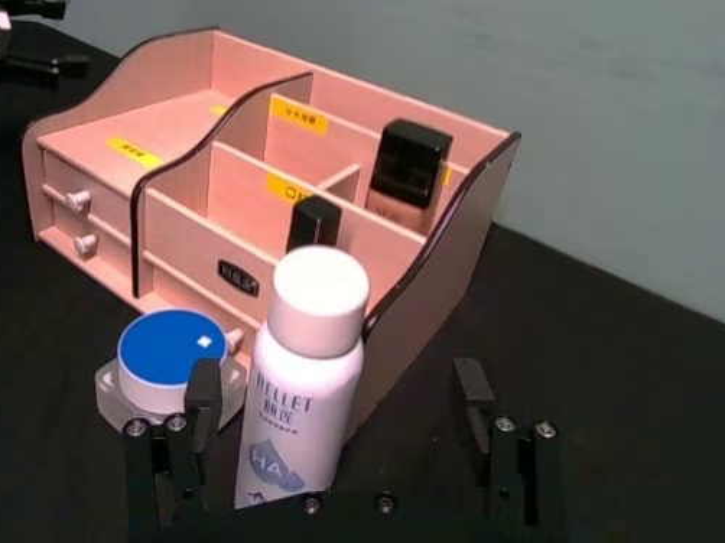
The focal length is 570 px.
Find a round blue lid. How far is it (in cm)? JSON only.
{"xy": [161, 347], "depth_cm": 28.3}
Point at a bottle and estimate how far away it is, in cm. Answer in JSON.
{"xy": [308, 354], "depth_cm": 20.3}
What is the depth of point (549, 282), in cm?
47.0
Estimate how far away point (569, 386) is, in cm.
37.1
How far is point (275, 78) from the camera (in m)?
0.47
